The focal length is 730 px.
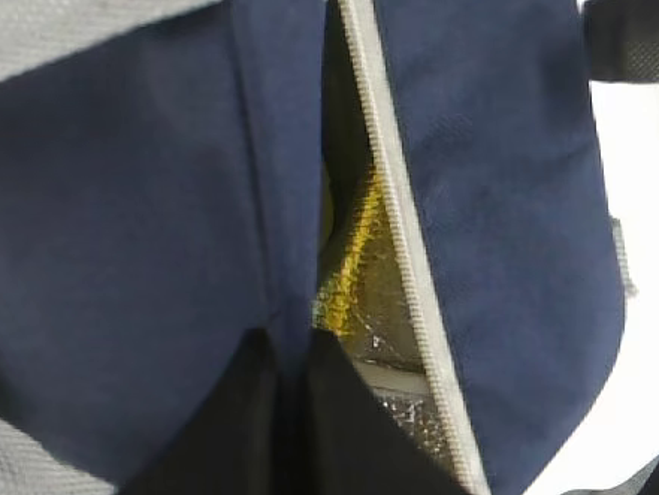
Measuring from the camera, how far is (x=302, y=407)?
99 millimetres

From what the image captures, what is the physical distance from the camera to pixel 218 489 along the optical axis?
0.241ft

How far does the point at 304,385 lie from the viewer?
0.329ft

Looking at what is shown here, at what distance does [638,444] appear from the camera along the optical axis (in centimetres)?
51.3

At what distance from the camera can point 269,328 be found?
0.114 metres

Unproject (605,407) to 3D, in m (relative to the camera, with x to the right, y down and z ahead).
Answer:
(0.177, 0.103, 0.492)

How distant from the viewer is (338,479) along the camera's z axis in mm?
77

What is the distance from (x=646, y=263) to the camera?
497 millimetres

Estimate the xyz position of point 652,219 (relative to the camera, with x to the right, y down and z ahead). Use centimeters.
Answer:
(20.9, -1.9, 49.5)

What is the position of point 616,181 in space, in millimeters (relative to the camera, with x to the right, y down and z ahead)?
(178, -41, 473)

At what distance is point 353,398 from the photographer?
0.096 meters

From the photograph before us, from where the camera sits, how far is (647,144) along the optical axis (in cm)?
47.8
